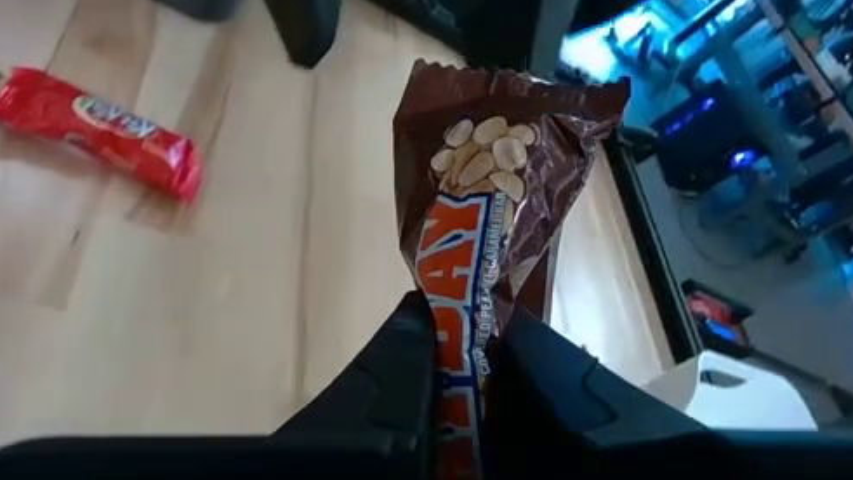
**Question:** Distance between the red candy @ [39, 105] and the brown PayDay bar @ [497, 133] please
No need to be exact.
**Answer:** 223 mm

**Question:** Please tell me the depth of the red candy as seen from the camera. No need to be exact.
**Answer:** 235 mm

**Question:** Width across the red candy, please. No need to be exact.
**Answer:** 23 mm

